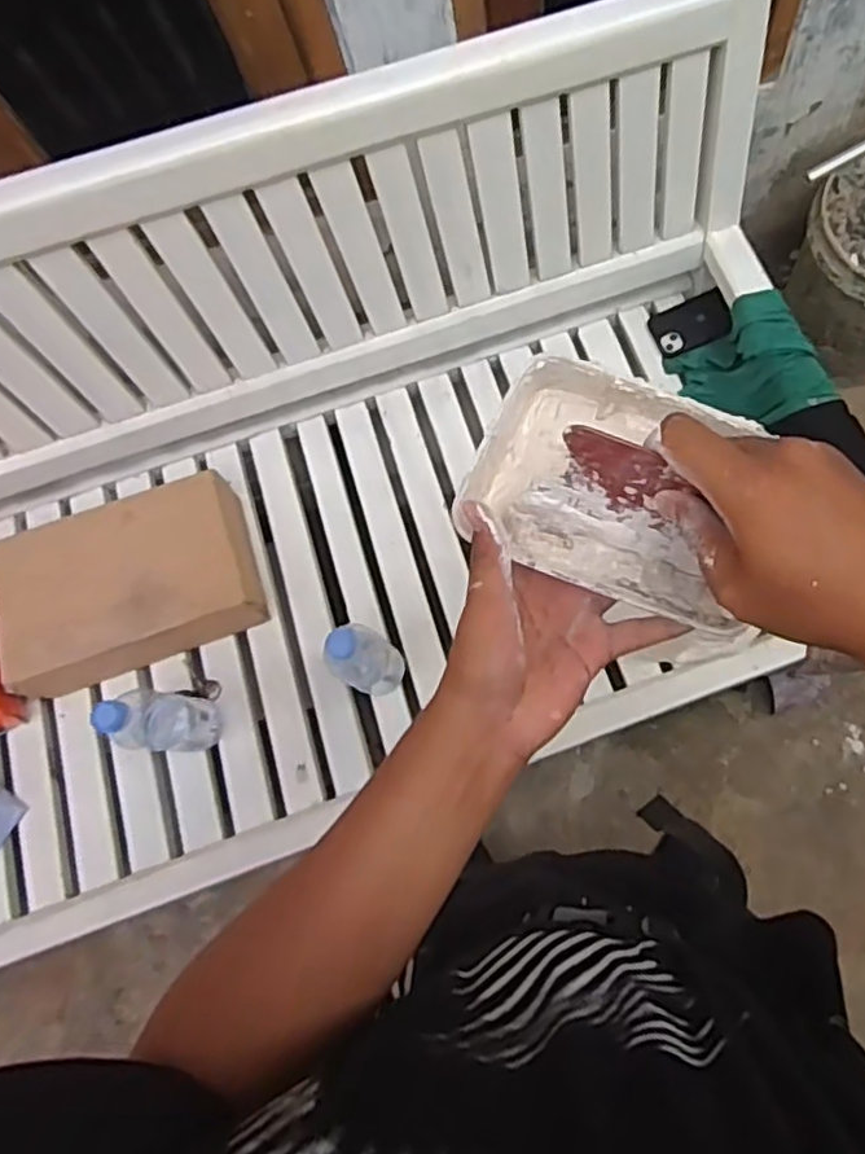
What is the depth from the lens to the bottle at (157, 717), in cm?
94.0
